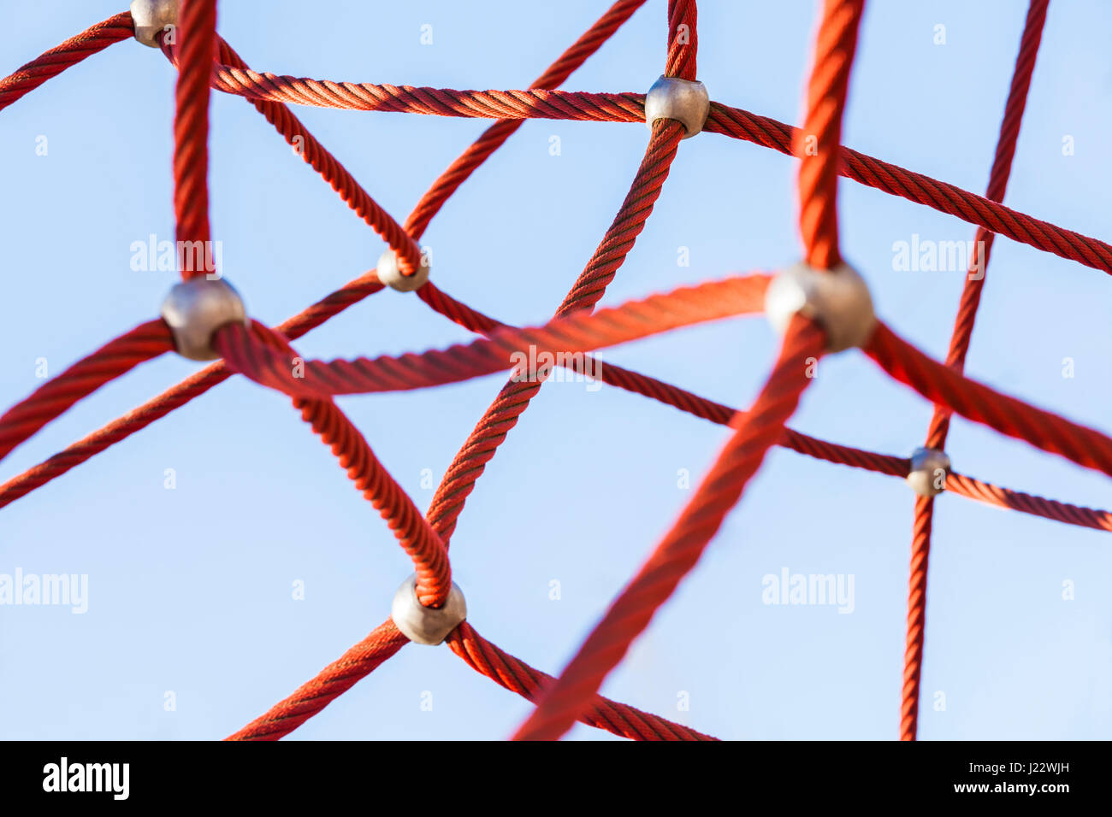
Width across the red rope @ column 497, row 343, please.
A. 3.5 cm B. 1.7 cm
B.
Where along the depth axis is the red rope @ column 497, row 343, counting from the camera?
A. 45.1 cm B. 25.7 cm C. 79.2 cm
C.
